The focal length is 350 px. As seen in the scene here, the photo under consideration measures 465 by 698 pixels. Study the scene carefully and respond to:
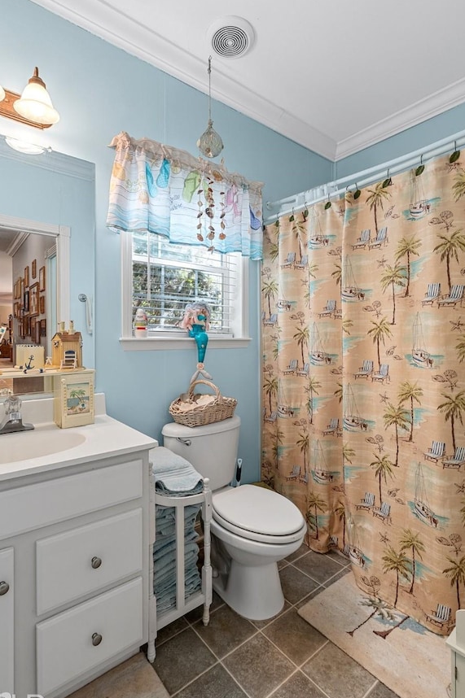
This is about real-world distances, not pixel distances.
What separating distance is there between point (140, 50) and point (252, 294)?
54.5 inches

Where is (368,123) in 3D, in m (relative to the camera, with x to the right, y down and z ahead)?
(0.91, -1.52, 2.33)

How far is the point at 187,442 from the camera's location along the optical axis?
1.72 metres

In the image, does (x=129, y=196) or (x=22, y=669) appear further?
(x=129, y=196)

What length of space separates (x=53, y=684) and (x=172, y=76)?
252 cm

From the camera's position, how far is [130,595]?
124 centimetres

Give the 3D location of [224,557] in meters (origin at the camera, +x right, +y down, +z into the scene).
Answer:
(-0.04, 0.97, 1.71)

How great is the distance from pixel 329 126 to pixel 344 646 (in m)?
2.83

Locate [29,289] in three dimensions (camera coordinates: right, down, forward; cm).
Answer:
(-81, -24, 138)

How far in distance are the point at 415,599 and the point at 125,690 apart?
119cm

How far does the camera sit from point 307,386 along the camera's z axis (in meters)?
2.06

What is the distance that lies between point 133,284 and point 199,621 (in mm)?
1528

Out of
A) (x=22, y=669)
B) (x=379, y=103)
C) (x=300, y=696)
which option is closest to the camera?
(x=22, y=669)

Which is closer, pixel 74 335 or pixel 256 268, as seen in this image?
pixel 74 335

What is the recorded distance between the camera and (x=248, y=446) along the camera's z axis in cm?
226

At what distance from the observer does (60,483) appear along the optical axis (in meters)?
1.05

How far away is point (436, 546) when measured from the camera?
151 centimetres

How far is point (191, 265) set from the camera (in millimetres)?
2020

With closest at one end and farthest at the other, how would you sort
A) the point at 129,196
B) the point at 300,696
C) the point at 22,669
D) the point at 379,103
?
the point at 22,669
the point at 300,696
the point at 129,196
the point at 379,103

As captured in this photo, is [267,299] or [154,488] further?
[267,299]

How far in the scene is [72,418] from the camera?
140 cm

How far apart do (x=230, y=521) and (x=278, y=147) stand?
223 cm

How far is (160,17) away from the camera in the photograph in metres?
1.51
